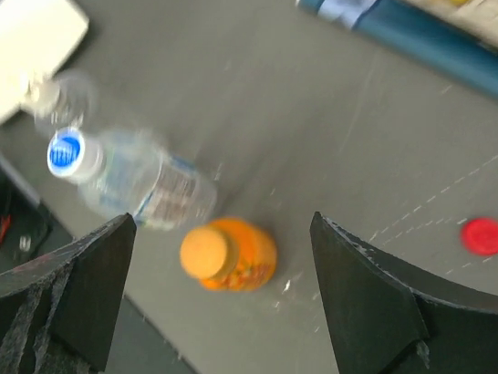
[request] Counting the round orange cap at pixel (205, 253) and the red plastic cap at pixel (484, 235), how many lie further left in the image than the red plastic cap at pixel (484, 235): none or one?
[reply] One
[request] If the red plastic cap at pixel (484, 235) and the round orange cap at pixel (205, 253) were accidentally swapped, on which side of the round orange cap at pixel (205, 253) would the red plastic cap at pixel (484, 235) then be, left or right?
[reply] Left
